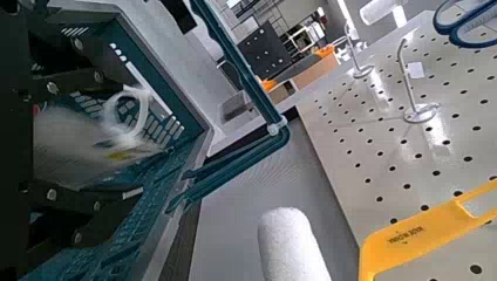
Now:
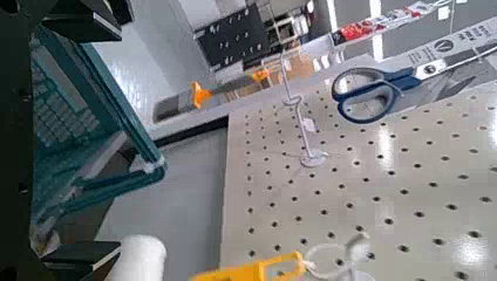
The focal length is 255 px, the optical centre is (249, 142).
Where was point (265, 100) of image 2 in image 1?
[330, 81]
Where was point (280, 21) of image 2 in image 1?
[294, 33]
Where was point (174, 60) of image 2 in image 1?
[205, 91]
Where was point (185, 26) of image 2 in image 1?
[208, 60]
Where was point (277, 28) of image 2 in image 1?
[292, 40]
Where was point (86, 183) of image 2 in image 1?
[197, 173]
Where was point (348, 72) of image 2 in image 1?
[447, 2]
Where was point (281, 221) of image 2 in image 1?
[414, 181]
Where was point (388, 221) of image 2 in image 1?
out of view
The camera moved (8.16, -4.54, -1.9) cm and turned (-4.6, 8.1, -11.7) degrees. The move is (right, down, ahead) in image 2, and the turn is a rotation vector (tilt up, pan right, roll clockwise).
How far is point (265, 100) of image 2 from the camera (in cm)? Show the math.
Same point in image 1: (330, 81)
Lens distortion: small
Corrected for the turn = (330, 81) rotated by (4.6, -8.1, 11.7) degrees = (306, 76)
Shift in x = 306 − 265 = 41 px
Pixels from centre = 306 − 249 = 57 px
Depth = (focal length × move right − pixels from centre × move ahead) ÷ shift = (255 × 8.16 − 57 × (-1.9)) ÷ 41 = (2080.8 − (-108.3)) ÷ 41 = 2189.1 ÷ 41 = 53.4 cm
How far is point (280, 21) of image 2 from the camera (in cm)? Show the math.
Same point in image 1: (294, 33)
Lens distortion: small
Corrected for the turn = (294, 33) rotated by (4.6, -8.1, 11.7) degrees = (282, 19)
Shift in x = 282 − 280 = 2 px, too small to triangulate
Depth by eye ≈ 570.6 cm
